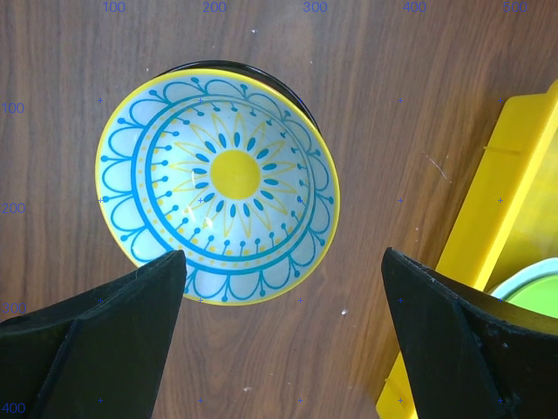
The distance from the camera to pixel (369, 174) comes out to 29.3 cm.
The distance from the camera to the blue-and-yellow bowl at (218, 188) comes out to 21.2 cm.
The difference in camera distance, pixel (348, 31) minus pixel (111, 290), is 16.0 cm.
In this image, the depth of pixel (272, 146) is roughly 19.6 cm.
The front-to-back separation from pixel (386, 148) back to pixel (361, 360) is 6.5 cm.
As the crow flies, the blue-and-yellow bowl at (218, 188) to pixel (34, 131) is 13.6 cm.
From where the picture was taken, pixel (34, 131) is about 22.9 cm away.
